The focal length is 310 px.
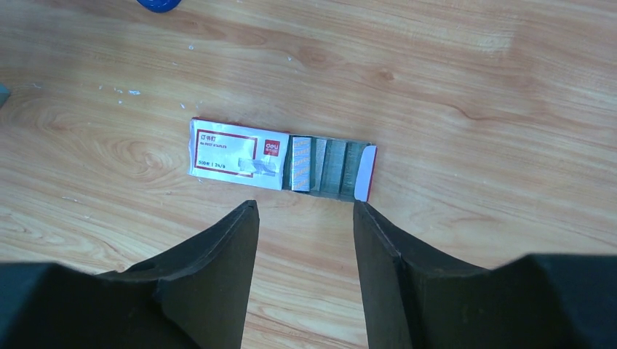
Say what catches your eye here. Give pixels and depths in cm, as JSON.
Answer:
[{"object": "staple box", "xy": [283, 166], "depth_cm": 20.6}]

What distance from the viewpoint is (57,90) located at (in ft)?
0.757

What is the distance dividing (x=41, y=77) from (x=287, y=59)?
187 millimetres

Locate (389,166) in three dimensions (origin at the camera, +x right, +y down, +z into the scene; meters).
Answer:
(0.056, -0.004, 0.208)

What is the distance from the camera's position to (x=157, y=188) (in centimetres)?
23.3

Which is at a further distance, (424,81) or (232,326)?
(424,81)

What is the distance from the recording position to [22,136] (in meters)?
0.241

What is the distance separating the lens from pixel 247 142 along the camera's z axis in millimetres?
206

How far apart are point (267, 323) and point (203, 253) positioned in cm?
17.8

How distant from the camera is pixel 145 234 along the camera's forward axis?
0.787 feet

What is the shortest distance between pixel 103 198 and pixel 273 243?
13.8 centimetres

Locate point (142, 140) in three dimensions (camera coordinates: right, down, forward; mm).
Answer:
(-119, -24, 228)

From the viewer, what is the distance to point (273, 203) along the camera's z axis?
0.223 metres

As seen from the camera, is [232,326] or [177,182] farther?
[177,182]

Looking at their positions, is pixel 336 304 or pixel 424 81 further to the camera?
pixel 336 304

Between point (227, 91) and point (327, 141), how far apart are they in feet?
0.252

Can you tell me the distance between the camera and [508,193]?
201 millimetres

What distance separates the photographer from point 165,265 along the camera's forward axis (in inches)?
2.99
